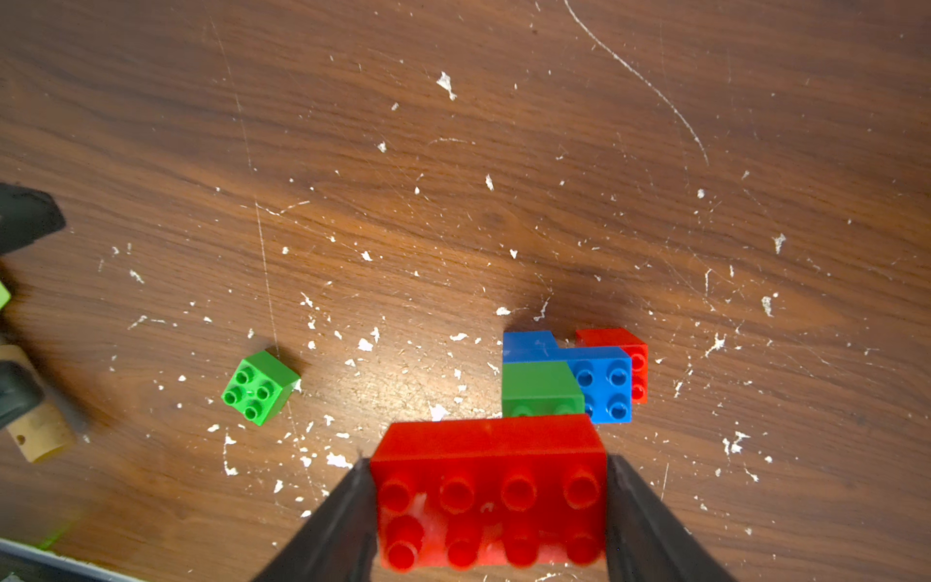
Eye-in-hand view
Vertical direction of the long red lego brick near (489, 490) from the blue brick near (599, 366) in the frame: down
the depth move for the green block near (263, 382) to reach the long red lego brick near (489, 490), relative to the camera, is closer
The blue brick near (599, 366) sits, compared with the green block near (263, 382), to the right in the photo.
